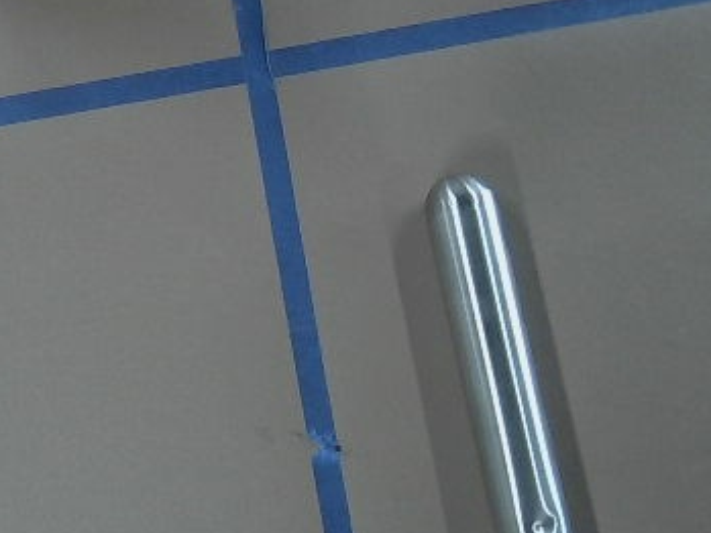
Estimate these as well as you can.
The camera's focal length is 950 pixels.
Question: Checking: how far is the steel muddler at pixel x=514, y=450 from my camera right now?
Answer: 322 millimetres.

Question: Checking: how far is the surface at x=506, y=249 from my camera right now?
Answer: 327 millimetres.

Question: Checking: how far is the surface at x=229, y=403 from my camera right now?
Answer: 331 millimetres.

